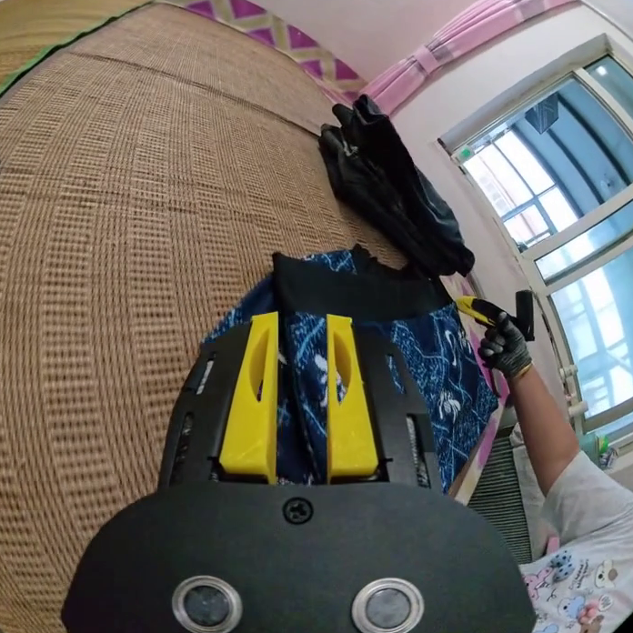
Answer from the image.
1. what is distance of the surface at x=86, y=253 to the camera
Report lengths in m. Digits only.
0.144
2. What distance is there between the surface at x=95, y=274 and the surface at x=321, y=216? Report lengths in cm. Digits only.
32.4
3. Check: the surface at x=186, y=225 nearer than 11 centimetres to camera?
no
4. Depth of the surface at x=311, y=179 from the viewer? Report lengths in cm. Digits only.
42.4
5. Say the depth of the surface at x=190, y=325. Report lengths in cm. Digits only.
18.8
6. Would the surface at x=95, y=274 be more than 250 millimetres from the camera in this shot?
no
